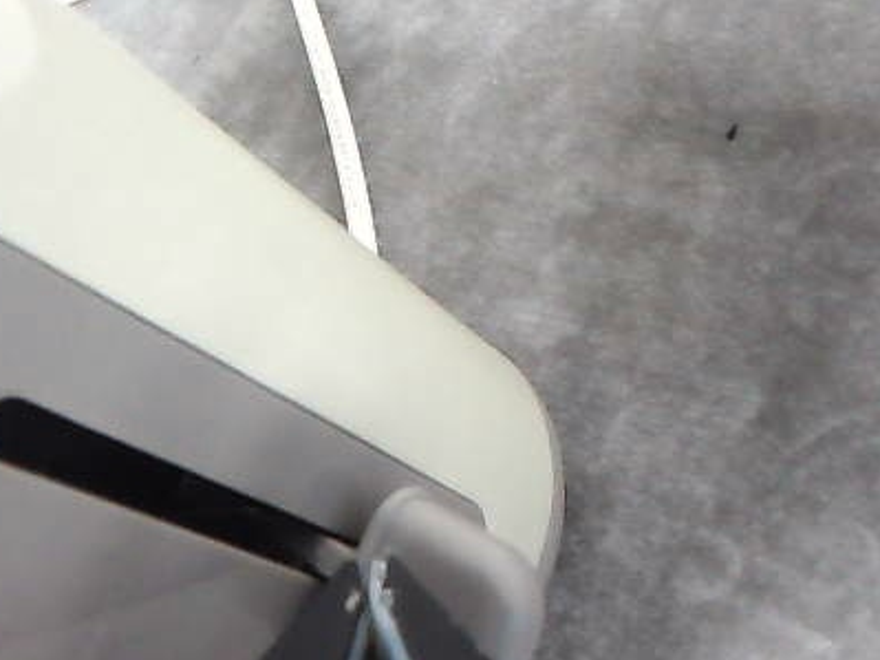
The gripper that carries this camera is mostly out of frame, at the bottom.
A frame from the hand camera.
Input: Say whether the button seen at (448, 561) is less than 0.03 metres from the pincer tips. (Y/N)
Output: Y.
